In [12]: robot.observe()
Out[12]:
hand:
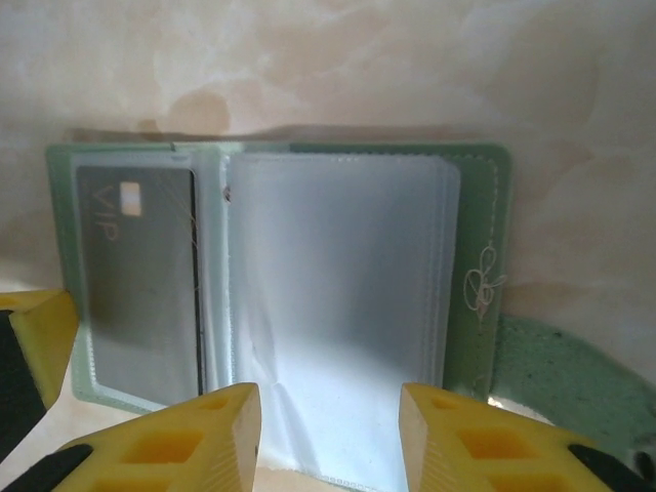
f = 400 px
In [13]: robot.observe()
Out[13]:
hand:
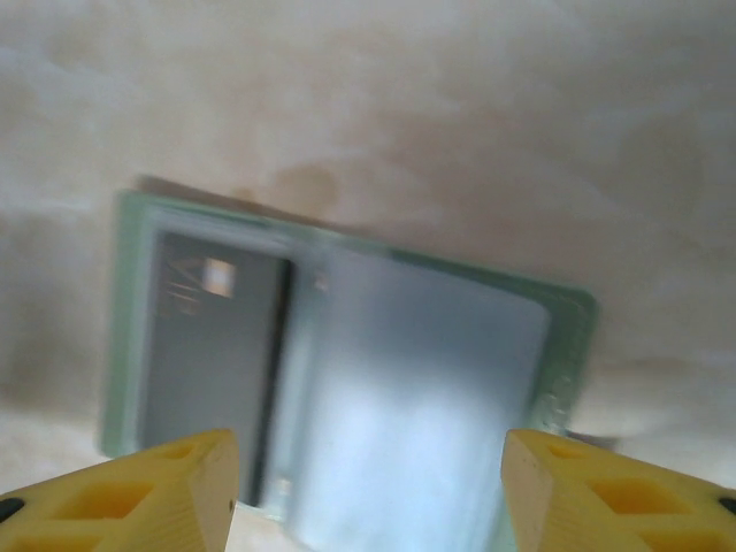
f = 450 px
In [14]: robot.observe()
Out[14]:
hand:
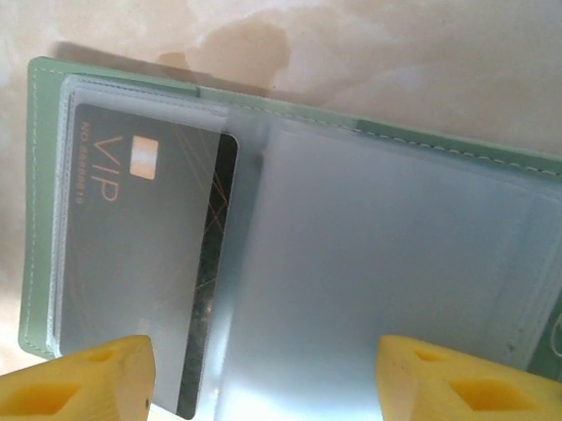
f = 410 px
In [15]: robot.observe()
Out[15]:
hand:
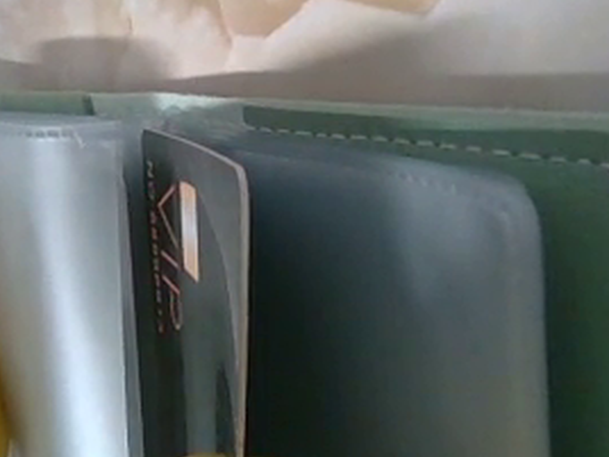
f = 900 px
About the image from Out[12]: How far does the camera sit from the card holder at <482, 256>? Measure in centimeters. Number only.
10.0
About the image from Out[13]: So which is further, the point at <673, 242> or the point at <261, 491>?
point at <261, 491>
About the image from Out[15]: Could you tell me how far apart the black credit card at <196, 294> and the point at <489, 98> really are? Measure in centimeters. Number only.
4.5
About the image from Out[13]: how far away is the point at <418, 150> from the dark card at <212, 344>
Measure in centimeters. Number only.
9.1
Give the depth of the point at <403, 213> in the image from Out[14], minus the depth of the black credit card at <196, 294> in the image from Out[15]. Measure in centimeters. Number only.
-2.1
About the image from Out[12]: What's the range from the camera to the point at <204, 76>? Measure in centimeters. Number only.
12.6
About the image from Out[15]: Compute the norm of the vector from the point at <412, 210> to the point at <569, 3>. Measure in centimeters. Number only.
2.3
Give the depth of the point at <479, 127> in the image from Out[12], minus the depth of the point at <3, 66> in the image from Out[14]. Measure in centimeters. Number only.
-4.1
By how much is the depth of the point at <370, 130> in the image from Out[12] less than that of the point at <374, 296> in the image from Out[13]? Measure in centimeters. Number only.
3.4
